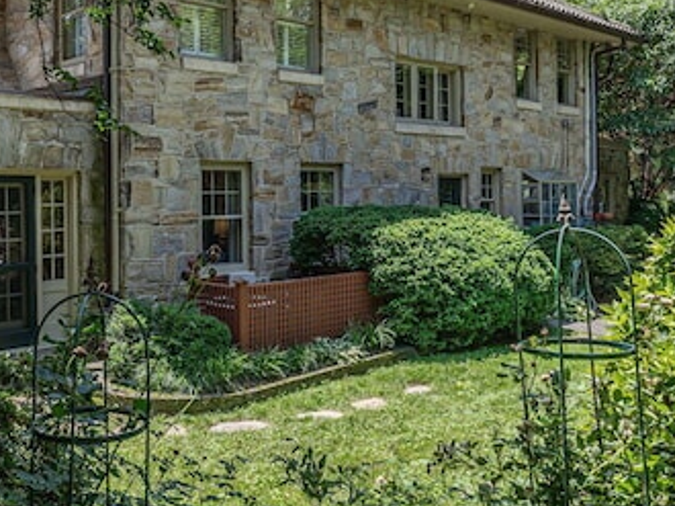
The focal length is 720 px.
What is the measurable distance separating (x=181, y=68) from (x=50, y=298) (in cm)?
333

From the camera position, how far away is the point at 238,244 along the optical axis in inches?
390

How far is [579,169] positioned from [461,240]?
7595mm

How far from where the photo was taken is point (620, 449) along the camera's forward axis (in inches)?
123

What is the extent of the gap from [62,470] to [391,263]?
22.3 feet

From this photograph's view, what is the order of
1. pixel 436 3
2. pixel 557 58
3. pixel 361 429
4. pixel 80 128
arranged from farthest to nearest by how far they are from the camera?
pixel 557 58
pixel 436 3
pixel 80 128
pixel 361 429

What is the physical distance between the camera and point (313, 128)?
34.6 feet

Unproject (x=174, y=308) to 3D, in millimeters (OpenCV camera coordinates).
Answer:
(-1805, 608, 7818)

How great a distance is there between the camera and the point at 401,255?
9.53m

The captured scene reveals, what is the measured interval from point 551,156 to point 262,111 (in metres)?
7.74

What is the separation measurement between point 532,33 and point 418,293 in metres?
8.01

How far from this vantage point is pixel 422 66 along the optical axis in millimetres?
12678

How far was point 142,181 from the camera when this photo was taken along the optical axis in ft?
27.9

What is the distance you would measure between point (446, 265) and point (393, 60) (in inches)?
158

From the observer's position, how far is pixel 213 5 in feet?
30.2

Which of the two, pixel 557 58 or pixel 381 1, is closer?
pixel 381 1

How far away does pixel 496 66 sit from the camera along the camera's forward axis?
13.8m

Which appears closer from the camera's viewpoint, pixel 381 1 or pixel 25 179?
pixel 25 179

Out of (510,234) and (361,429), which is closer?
(361,429)

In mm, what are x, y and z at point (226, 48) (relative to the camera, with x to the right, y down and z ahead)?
(-1516, -2790, 9479)

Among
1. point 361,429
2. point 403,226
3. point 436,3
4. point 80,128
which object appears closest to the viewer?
point 361,429

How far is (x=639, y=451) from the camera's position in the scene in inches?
117

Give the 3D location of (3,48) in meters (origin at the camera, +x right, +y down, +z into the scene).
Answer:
(-5.41, -3.32, 10.77)
